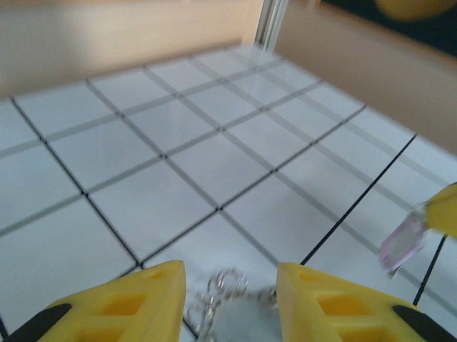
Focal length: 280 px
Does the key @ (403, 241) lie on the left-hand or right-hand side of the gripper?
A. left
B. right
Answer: B. right
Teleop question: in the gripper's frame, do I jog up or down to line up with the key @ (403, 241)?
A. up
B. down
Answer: B. down
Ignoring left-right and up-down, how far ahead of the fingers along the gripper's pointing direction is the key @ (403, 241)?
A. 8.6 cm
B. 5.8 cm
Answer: A. 8.6 cm
